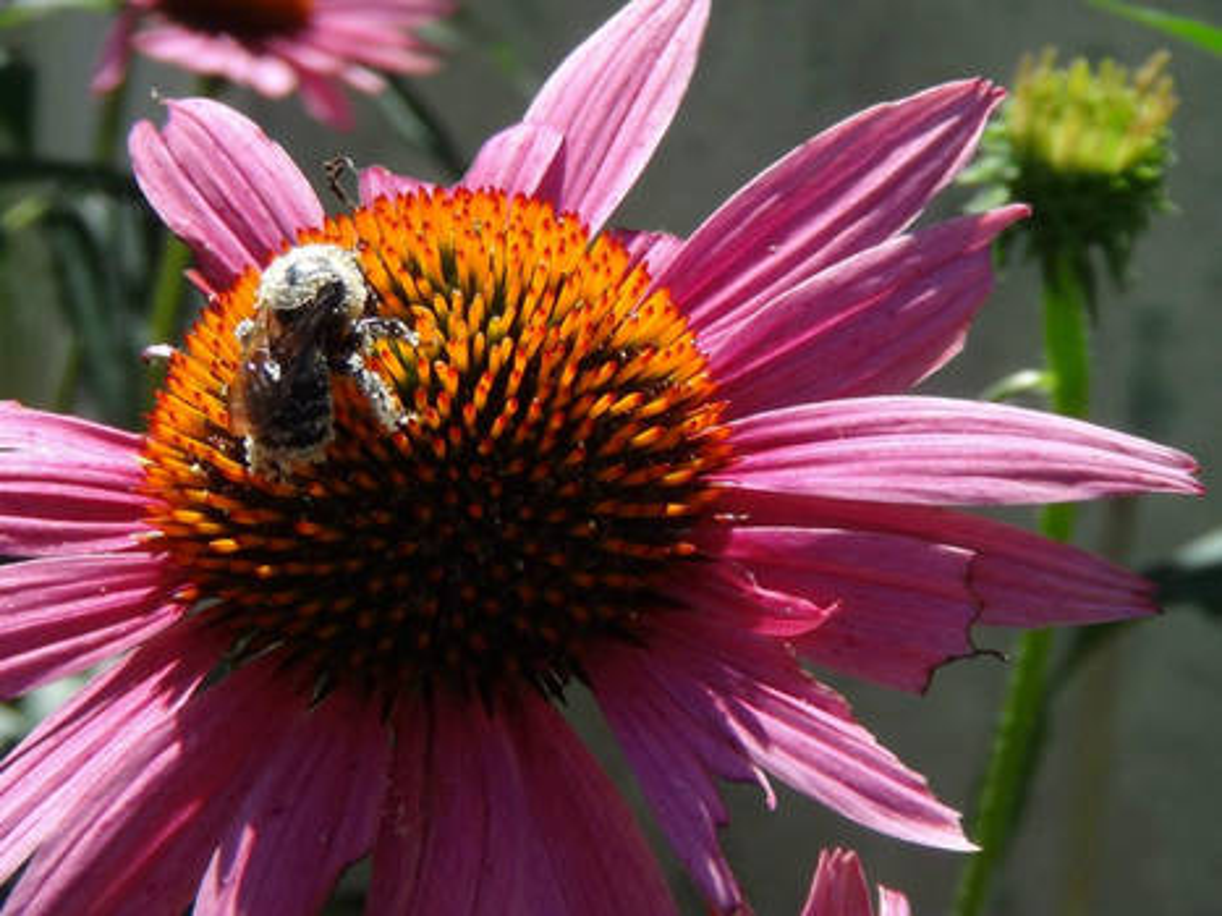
What is the depth value of the pink petal near [945, 456], in centimetres? Just the number.
=> 15.4
Ignore everything else; how wide is the spiky disc floret near [469, 464], in centimetres? Just the number.
=> 3.5
depth of the bee
In centimetres, please. Just the number.
=> 15.7
